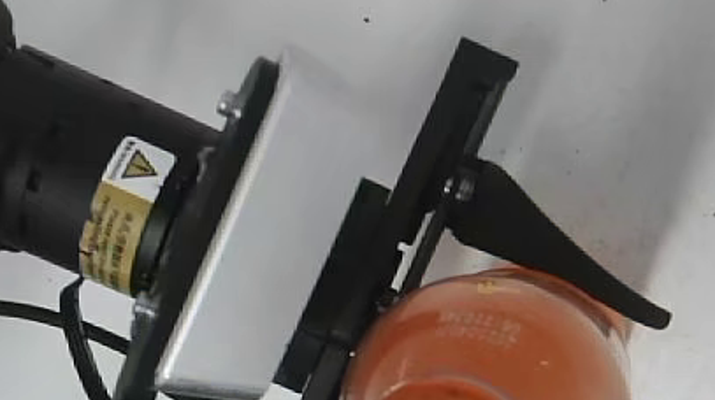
30mm wide hole, the label at 139,167 pass or not
(yes/no)
Yes
30mm wide hole, the yellow warning sticker at 116,220 pass or not
(yes/no)
Yes
From the camera, how far is the yellow warning sticker at 116,220 (millimeters)? Answer in a sentence.
Seen from the camera, the yellow warning sticker at 116,220 lies at a depth of 227mm.
Roughly how far is the label at 139,167 from the yellow warning sticker at 116,220 in the actual scene (millimeters)? Answer in a sentence.
In the real scene, the label at 139,167 and the yellow warning sticker at 116,220 are separated by 15mm, point to point.
How far into the scene is the label at 139,167, counting from the camera (millimeters)? Tell me briefly.
The label at 139,167 sits 228mm from the camera.
